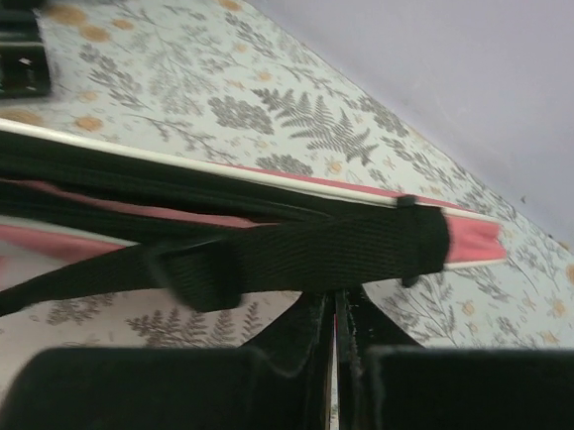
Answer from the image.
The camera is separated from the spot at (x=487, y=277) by 408 millimetres.
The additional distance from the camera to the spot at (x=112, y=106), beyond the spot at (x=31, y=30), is 61 millimetres.
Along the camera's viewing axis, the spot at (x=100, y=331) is 289 millimetres out.
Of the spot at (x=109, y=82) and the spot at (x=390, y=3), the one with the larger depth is the spot at (x=390, y=3).
